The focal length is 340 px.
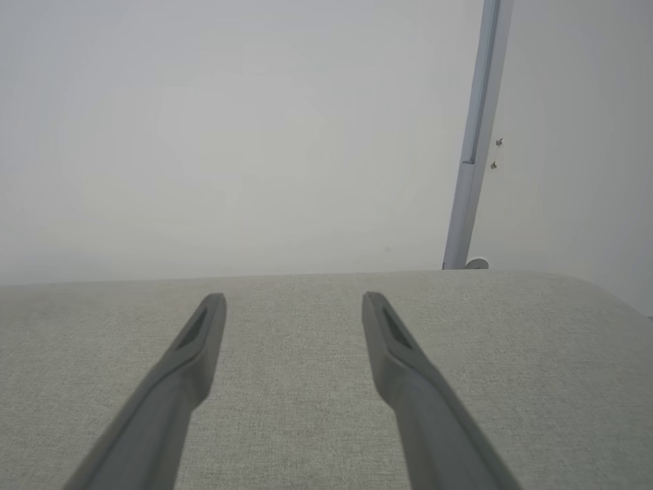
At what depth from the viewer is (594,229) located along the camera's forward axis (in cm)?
67.2

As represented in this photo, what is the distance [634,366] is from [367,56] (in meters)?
0.451

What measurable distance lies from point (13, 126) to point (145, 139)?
21.1cm

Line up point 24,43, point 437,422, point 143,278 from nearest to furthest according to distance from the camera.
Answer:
point 437,422
point 24,43
point 143,278

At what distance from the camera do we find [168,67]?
45.0cm

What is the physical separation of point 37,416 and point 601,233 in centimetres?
88.0

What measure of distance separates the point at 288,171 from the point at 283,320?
0.268 meters

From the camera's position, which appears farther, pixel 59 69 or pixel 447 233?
pixel 447 233

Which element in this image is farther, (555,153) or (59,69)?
(555,153)

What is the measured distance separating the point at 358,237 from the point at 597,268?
0.495m

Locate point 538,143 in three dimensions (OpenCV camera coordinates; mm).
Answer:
(350, -168, 594)

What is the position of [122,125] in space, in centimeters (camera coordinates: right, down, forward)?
(-31.3, -18.4, 47.6)

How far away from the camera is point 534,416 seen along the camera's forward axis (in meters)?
0.257

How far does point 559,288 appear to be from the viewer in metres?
0.414

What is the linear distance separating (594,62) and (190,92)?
24.34 inches

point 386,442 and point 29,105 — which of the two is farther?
point 29,105

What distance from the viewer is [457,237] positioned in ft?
2.079

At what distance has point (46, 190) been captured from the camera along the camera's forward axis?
504 millimetres

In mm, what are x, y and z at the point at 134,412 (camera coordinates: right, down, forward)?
(-37, 32, 60)

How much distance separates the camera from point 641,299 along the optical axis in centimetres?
75.1

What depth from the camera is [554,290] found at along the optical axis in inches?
16.20

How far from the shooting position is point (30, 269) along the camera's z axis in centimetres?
56.1

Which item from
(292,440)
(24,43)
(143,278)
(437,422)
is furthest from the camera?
(143,278)
